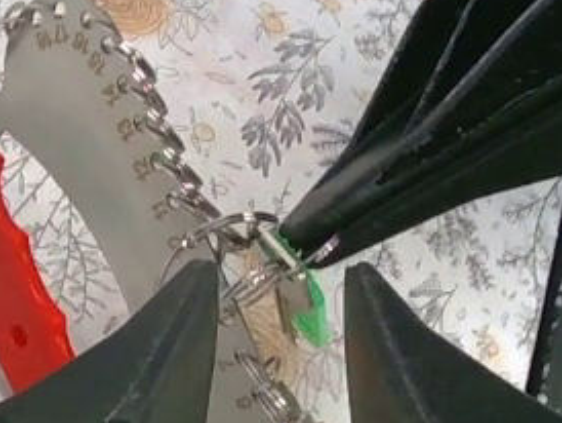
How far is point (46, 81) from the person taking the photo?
0.190 metres

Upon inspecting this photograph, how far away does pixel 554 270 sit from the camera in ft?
1.250

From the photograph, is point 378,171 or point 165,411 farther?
point 378,171

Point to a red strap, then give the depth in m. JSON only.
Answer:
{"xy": [7, 270], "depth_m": 0.213}

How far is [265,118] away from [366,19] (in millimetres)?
112

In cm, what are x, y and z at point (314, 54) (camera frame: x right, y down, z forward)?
(1.7, -7.7, 38.9)

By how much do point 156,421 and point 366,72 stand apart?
33.0cm

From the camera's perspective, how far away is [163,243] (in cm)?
18.5

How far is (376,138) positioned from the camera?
185mm

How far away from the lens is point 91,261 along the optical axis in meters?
0.272

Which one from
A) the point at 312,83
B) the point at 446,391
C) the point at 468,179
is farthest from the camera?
the point at 312,83

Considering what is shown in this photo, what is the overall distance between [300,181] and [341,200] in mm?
163

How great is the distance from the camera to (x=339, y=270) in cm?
31.7

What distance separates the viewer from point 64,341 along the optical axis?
21.0cm

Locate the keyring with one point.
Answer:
[76,142]

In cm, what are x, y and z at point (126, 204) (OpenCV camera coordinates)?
(-3.6, -0.2, 18.5)

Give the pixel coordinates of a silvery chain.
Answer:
(150, 113)

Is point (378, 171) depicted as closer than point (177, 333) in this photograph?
No

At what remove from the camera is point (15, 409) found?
0.082 m

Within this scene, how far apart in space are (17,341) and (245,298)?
0.079 metres
